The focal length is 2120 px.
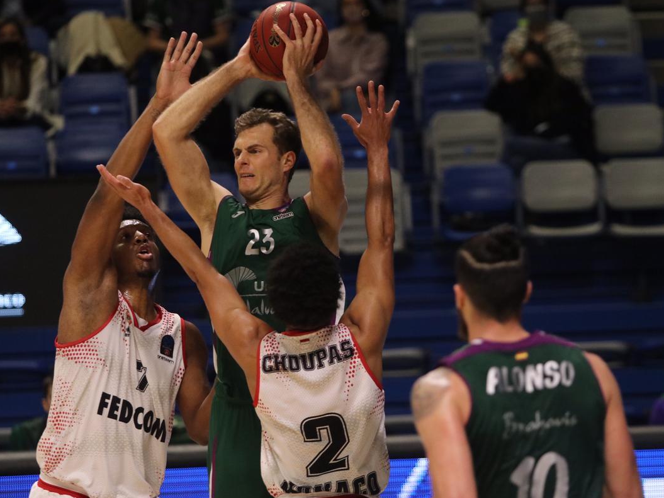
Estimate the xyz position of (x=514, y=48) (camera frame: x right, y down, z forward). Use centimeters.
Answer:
(160, -176, 1858)

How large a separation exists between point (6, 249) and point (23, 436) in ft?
4.67

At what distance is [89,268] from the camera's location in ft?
25.4

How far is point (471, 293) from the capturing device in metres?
5.91

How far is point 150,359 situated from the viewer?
8057 millimetres

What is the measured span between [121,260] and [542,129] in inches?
417

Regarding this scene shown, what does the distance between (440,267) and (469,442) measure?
12206 mm

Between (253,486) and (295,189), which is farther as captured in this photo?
(295,189)

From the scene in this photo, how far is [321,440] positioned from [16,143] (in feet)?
37.6

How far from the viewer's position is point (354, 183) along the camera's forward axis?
58.3 ft

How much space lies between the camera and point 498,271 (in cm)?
586

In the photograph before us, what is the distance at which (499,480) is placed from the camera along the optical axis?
18.6 ft

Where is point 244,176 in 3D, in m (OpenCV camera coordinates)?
(-0.33, -0.27, 7.95)

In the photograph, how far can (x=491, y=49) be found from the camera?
68.9 ft

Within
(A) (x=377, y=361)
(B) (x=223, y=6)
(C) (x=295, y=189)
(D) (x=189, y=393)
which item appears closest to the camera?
(A) (x=377, y=361)

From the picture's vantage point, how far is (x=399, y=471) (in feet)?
31.2

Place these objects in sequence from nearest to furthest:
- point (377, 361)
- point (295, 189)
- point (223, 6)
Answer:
1. point (377, 361)
2. point (295, 189)
3. point (223, 6)

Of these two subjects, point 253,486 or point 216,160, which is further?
point 216,160

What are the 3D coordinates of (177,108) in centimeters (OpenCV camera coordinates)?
(-58, -53, 792)

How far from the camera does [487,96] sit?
62.7 feet

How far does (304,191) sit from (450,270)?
1.75 metres

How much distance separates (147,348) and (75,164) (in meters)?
9.52

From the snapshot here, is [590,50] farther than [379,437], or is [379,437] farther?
[590,50]
